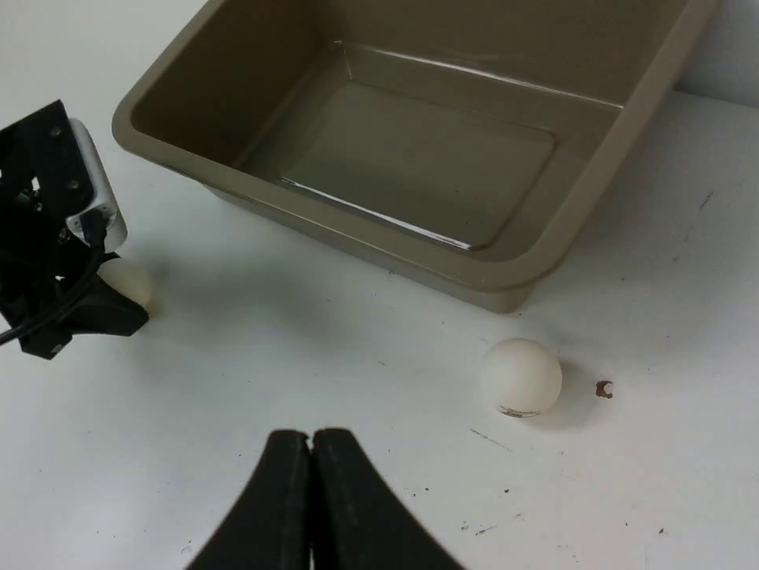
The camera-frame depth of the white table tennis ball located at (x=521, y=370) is 35 centimeters.
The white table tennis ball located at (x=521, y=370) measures 4 centimeters across.
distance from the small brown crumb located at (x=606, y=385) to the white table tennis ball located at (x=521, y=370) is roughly 6 centimeters
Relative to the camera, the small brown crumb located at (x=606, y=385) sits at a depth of 38 centimeters.
